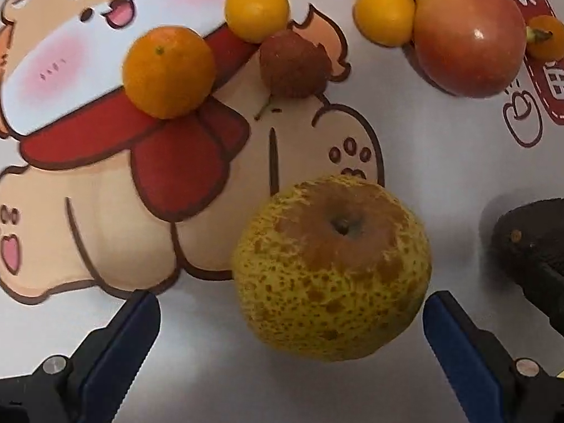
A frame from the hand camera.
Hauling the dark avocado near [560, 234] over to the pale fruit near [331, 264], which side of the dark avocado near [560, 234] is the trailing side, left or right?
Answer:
right
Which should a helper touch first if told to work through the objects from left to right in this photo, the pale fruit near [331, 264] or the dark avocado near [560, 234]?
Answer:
the pale fruit
